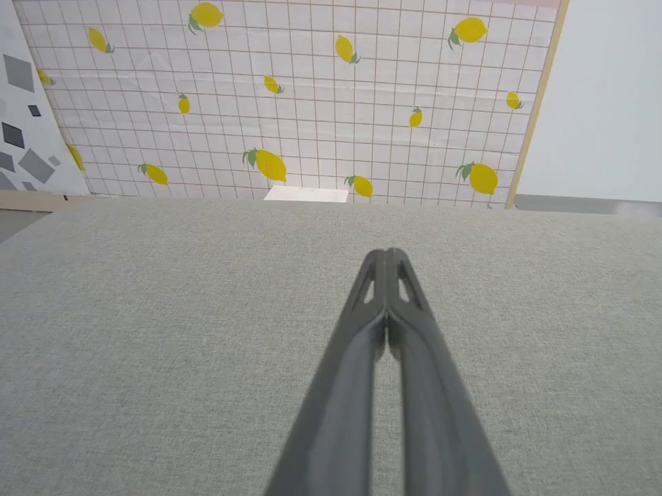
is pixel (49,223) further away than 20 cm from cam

yes

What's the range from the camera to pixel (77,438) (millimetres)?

about 217 mm

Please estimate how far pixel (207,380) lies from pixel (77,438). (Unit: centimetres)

about 7.7 cm

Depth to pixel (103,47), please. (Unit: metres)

about 0.808 m

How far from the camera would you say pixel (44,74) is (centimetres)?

about 86.2 cm

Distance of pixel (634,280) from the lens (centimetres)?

about 29.5 cm

